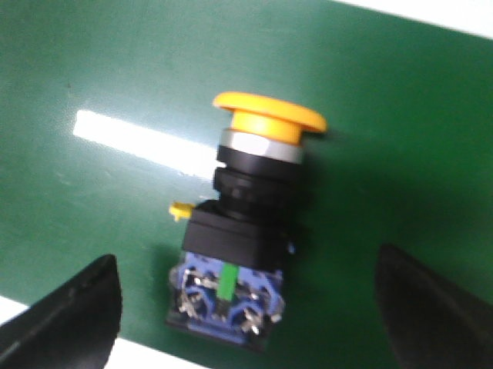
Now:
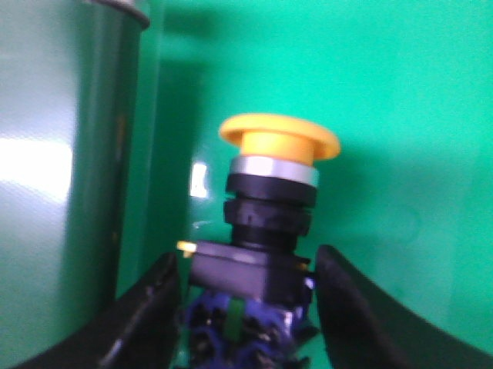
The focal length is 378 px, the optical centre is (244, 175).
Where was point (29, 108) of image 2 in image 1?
out of view
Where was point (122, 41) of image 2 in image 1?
out of view
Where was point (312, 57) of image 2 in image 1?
out of view
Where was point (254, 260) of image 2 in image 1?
moved
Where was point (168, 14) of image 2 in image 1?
out of view
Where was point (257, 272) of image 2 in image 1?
moved
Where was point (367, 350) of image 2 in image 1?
on the gripper
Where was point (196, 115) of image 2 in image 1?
out of view
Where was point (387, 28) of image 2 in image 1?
out of view
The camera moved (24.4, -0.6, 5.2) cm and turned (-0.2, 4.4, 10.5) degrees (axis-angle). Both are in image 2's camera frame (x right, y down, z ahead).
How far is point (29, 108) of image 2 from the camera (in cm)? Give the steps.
In image 1: out of view, so can't triangulate
Estimated depth ≈ 9.3 cm
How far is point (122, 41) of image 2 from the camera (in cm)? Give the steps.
In image 1: out of view, so can't triangulate
Estimated depth ≈ 9.9 cm
